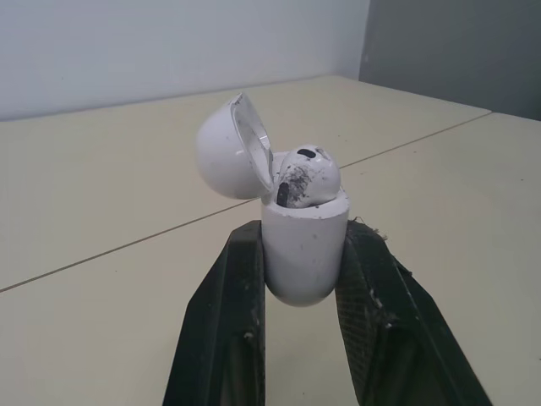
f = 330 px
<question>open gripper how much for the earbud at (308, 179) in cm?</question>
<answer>Width-wise, the earbud at (308, 179) comes in at 1.4 centimeters.</answer>
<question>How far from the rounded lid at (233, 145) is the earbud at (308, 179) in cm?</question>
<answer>In the real scene, the earbud at (308, 179) and the rounded lid at (233, 145) are separated by 1.7 centimeters, point to point.</answer>
